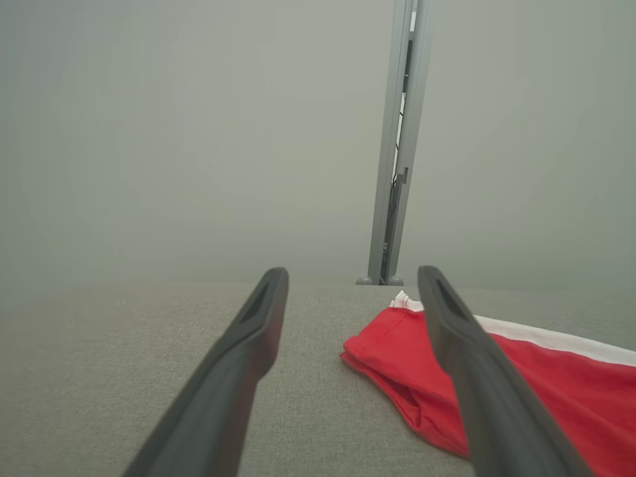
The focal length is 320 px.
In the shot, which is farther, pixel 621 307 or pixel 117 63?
pixel 117 63

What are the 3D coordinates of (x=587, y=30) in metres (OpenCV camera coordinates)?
(0.502, -0.395, 0.548)

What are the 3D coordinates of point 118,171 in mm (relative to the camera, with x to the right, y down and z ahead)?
(-385, -130, 679)

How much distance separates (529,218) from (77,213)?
956mm

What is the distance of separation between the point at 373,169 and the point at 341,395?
0.492 m

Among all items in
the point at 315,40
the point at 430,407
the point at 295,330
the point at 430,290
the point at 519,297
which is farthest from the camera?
the point at 315,40

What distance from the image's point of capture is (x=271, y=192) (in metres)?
0.682

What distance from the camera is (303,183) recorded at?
674 mm

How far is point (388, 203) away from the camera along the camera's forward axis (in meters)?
0.689

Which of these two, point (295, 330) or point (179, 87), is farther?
point (179, 87)

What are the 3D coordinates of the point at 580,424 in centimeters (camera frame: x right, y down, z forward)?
(18.7, 13.4, 20.1)

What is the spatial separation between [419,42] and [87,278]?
84.3 cm

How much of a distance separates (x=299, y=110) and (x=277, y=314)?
1.970 feet

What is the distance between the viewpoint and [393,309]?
0.362 metres

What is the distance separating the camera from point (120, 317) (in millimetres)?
378

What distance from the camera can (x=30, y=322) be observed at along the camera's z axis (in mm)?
370

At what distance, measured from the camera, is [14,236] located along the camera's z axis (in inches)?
28.84

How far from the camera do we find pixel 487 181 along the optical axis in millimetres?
658

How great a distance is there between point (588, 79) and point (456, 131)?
0.275 meters

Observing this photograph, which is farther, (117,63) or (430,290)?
(117,63)

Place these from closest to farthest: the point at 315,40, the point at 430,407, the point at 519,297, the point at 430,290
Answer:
the point at 430,290
the point at 430,407
the point at 519,297
the point at 315,40

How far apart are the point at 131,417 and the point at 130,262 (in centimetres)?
56.9

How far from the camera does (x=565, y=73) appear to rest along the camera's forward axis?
57.8 centimetres
